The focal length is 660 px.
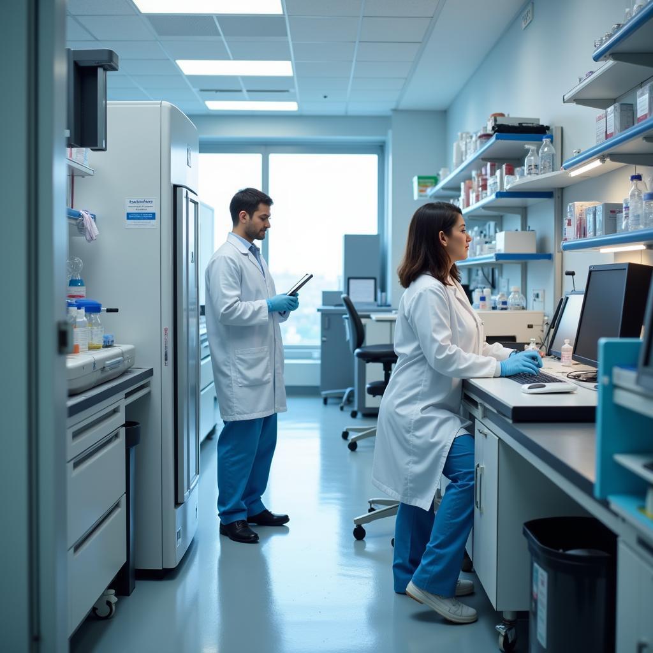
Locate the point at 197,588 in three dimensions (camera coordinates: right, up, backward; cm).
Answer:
(-46, -93, -233)

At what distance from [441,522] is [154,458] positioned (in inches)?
42.5

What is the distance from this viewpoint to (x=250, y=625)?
81.3 inches

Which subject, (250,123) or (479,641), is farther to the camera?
(250,123)

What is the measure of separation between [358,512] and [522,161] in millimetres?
2226

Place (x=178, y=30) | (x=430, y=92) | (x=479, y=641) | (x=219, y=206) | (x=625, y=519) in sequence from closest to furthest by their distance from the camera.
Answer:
(x=625, y=519) → (x=479, y=641) → (x=178, y=30) → (x=430, y=92) → (x=219, y=206)

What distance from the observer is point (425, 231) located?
2240 mm

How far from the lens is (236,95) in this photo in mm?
5812

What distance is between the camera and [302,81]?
5.43m

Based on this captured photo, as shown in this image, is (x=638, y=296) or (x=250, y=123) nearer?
(x=638, y=296)

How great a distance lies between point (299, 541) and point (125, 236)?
144 cm

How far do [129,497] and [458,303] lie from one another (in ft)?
4.26

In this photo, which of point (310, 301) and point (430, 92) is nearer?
point (430, 92)

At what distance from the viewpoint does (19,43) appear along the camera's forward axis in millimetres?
1313

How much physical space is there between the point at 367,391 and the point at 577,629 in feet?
8.97

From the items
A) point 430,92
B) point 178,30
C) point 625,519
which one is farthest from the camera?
point 430,92

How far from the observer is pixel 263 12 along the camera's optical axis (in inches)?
159

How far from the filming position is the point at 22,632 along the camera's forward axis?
4.44 ft

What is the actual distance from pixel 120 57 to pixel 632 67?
385 centimetres

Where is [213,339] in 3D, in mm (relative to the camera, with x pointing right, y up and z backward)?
(-474, -55, -2773)

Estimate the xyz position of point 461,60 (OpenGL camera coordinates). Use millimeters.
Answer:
(1003, 1975, -4898)

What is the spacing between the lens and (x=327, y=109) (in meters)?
6.30

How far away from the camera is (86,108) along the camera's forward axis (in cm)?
201
